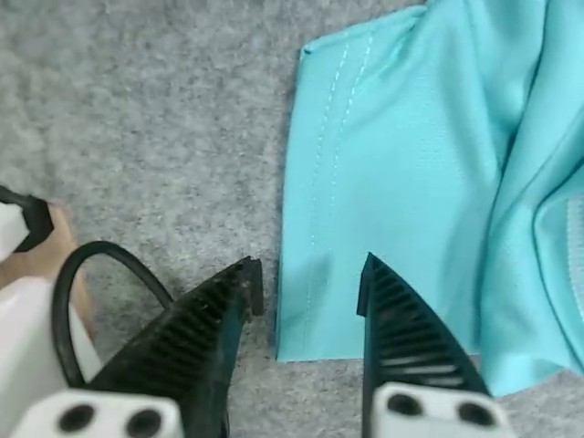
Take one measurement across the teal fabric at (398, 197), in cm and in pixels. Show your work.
Actual span ≈ 8.6 cm
Edges: (284, 197), (573, 197)
Span in the image = 573 − 284 = 289 px
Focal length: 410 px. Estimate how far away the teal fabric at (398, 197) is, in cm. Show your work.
Depth = focal length × actual span ÷ span in the image = 410 × 8.6 ÷ 289 = 12.2 cm
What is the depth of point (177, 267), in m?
0.135
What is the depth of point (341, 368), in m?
0.163
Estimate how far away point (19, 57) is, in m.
0.104
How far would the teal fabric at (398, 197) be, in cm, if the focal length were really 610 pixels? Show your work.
Depth = focal length × actual span ÷ span in the image = 610 × 8.6 ÷ 289 = 18.2 cm
